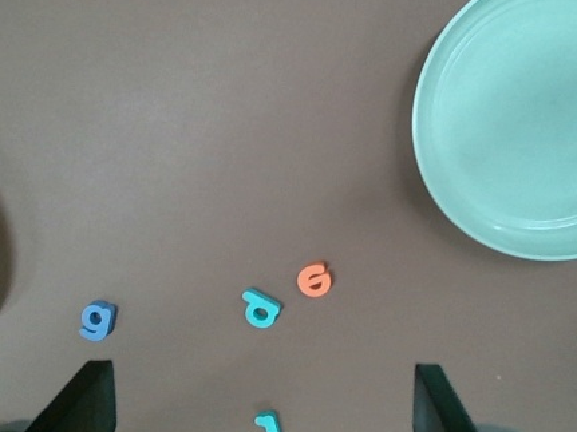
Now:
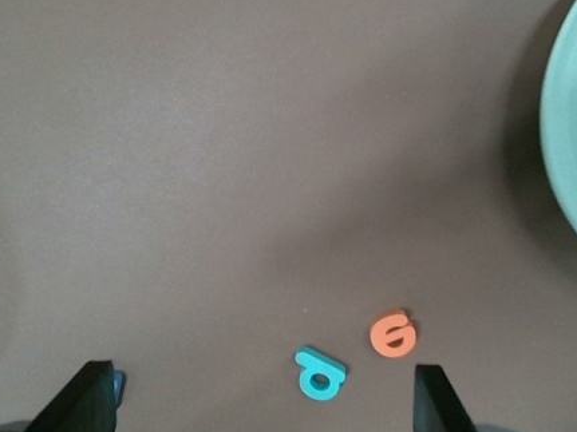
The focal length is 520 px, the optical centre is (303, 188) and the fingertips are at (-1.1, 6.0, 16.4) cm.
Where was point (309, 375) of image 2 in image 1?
[252, 309]
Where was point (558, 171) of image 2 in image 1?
[426, 165]
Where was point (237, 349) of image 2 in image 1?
[200, 289]
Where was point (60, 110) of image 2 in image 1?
[69, 107]
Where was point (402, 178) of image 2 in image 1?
[321, 164]
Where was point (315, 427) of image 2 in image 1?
[257, 348]
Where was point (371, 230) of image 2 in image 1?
[298, 202]
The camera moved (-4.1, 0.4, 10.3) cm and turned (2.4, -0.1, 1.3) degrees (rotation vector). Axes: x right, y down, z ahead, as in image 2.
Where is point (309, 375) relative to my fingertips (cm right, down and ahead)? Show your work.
Same point in image 1: (252, 309)
Lens distortion: small
Corrected for the turn = (252, 309) rotated by (-2.4, 0.1, -1.3) degrees = (255, 333)
Parallax in x = 255 - 309 = -54 px
Pixels from centre = 255 - 303 = -48 px
Depth = (focal length × move right - pixels from centre × move ahead) / parallax = (520 × (-4.1) - (-48) × 10.3) / (-54) = (-2132 - (-494.4)) / (-54) = -1637.6 / (-54) = 30.3 cm
Right of the camera ≈ 0.4 cm
Down from the camera ≈ 11.1 cm
From the fingertips = (right, down, depth) - fingertips = (0.4, 11.1, 30.3) - (-1.1, 6.0, 16.4) = (1.5, 5.1, 13.9) cm
Would the fingertips close on that exact spot? no
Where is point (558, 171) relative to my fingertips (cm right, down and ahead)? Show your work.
Same point in image 1: (426, 165)
Lens distortion: small
Corrected for the turn = (426, 165) rotated by (-2.4, 0.1, -1.3) degrees = (427, 184)
Parallax in x = 427 - 558 = -131 px
Pixels from centre = 427 - 303 = 124 px
Depth = (focal length × move right - pixels from centre × move ahead) / parallax = (520 × (-4.1) - 124 × 10.3) / (-131) = (-2132 - 1277.2) / (-131) = -3409.2 / (-131) = 26.0 cm
Right of the camera ≈ 12.9 cm
Down from the camera ≈ -0.8 cm
From the fingertips = (right, down, depth) - fingertips = (12.9, -0.8, 26.0) - (-1.1, 6.0, 16.4) = (14.0, -6.8, 9.6) cm
Would the fingertips close on that exact spot? no
